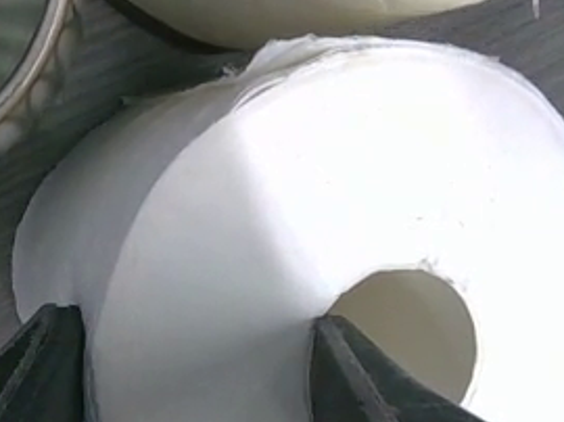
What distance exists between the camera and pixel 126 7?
8.81 inches

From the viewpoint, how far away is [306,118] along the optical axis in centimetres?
13.5

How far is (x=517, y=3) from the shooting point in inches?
10.87

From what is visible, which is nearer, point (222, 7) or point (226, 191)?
point (226, 191)

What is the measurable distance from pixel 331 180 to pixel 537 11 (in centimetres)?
17.2

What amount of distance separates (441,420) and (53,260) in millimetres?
96

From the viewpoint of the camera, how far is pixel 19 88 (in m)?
0.14

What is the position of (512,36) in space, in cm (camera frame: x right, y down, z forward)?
(7.5, -5.7, 27.6)

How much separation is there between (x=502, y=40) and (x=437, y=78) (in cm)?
14.1

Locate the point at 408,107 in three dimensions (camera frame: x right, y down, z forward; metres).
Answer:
(0.021, -0.018, 0.143)

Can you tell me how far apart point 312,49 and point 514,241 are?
53mm

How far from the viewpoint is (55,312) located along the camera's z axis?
137mm

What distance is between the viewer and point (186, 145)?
0.13 m

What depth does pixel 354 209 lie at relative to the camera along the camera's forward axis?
140mm

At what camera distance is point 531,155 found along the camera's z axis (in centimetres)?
15.6

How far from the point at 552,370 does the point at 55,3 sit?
0.382 ft

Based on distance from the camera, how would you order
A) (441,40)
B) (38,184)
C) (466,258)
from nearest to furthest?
(466,258)
(38,184)
(441,40)

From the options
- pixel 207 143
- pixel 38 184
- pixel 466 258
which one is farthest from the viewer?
pixel 38 184

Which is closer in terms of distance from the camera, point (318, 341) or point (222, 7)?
point (318, 341)

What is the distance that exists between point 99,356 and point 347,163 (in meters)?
0.05

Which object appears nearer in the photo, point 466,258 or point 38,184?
point 466,258

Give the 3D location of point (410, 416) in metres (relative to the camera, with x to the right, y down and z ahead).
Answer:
(0.015, 0.024, 0.095)

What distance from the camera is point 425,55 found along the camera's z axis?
0.14m
